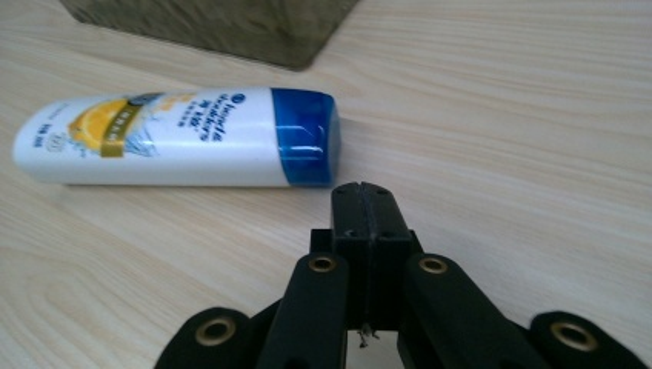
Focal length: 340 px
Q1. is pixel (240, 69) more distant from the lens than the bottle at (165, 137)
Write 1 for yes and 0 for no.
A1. 1

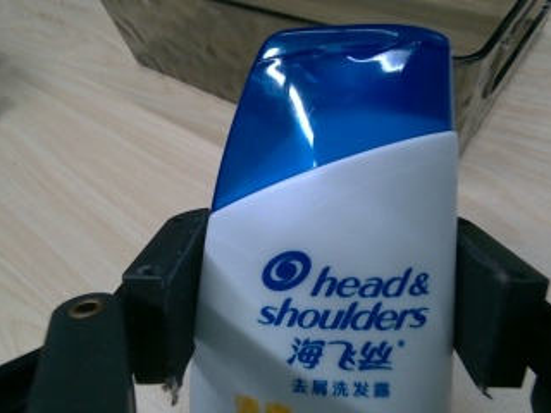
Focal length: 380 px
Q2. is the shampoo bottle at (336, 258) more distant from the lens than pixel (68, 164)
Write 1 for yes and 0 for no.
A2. 0

